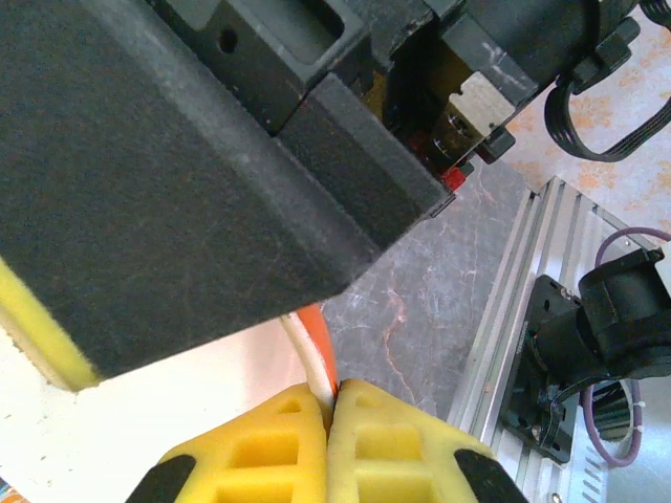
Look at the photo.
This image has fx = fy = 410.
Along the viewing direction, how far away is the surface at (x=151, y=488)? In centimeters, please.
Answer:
5.5 centimeters
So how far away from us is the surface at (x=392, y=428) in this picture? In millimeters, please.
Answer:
70 millimeters
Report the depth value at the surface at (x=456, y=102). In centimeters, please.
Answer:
7.2 centimeters
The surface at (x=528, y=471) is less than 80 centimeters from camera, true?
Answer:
yep
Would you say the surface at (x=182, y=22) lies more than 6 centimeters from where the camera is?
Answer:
nope
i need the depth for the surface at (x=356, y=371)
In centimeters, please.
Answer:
34.1 centimeters
